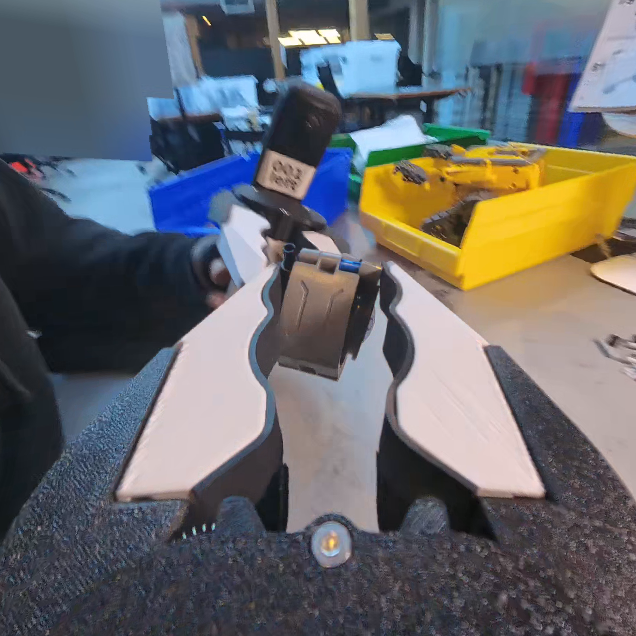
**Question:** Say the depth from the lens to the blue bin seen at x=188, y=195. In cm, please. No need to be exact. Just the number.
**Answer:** 58

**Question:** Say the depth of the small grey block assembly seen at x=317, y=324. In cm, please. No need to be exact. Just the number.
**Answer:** 14

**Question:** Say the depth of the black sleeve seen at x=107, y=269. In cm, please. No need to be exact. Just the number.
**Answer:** 36

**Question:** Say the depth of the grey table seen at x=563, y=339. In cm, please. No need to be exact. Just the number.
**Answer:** 32

